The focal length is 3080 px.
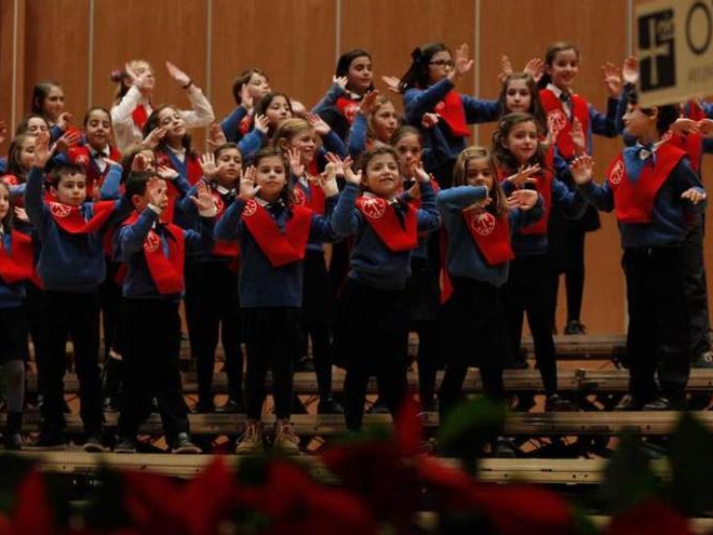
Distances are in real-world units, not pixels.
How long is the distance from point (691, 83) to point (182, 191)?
36.8ft

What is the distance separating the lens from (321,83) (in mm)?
19921

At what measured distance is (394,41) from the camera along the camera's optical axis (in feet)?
64.3

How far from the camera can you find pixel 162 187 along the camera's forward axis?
468 inches

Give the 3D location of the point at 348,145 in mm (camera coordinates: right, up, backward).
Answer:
(-37, 562, -14173)

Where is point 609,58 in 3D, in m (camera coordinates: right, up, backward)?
(1.52, 1.25, -18.49)

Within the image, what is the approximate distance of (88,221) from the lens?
12518mm

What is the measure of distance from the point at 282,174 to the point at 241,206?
0.98 ft

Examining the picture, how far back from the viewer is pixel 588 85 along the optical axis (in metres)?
18.5

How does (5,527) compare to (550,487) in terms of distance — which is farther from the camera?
(550,487)

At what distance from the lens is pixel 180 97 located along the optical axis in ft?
66.8

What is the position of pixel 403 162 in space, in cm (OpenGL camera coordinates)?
(19, 43, -1264)

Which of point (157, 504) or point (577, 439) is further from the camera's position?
point (577, 439)

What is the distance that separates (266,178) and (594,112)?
3.49m

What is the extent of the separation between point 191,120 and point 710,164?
10.5ft

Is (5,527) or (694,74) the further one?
(694,74)

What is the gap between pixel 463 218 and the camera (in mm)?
11725

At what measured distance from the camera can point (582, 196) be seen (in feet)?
40.4

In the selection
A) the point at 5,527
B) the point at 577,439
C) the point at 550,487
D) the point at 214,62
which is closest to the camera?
the point at 5,527

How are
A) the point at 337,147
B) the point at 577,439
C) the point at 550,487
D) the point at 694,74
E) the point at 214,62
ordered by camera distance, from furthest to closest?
the point at 214,62 → the point at 337,147 → the point at 577,439 → the point at 550,487 → the point at 694,74

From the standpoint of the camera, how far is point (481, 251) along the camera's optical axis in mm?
11531

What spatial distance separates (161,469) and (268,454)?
8.07 meters

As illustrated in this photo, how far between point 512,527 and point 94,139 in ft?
42.3
